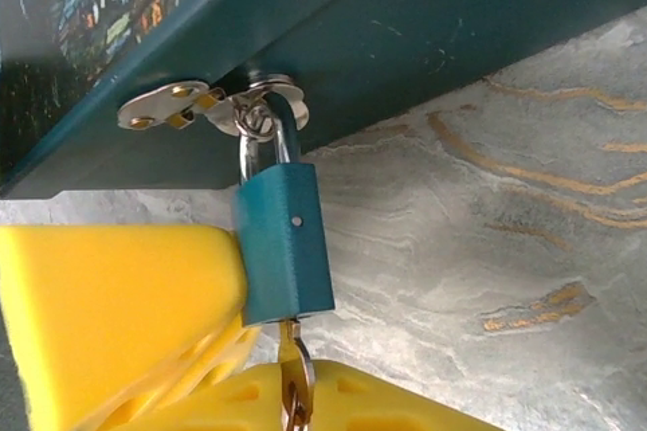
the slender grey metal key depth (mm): 84
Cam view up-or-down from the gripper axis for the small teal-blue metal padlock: up
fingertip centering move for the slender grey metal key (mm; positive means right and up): +0, +10
